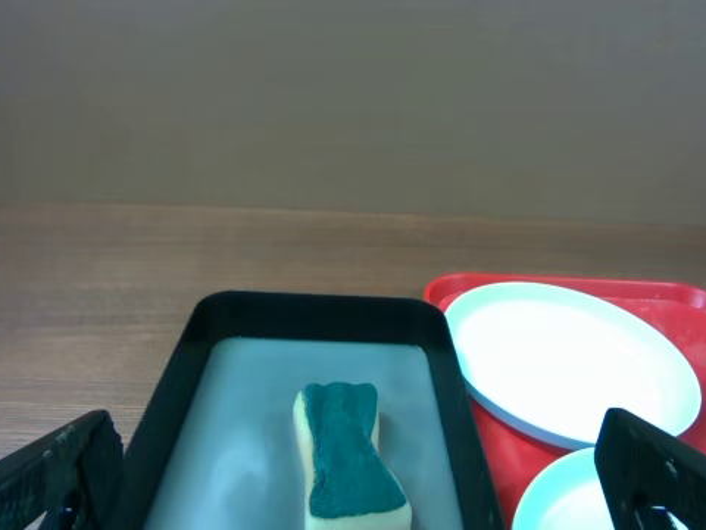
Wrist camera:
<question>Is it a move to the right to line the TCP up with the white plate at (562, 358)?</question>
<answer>yes</answer>
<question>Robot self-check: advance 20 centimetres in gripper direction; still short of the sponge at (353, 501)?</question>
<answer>no</answer>
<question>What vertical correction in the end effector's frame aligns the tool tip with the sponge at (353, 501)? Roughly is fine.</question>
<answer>14 centimetres down</answer>
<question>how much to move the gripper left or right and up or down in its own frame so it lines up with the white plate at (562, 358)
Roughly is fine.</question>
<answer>16 centimetres to the right; 16 centimetres down</answer>
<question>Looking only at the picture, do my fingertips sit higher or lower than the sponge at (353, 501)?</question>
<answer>higher</answer>
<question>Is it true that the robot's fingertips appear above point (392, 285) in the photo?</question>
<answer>no</answer>
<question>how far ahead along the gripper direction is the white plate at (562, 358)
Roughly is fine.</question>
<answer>24 centimetres</answer>
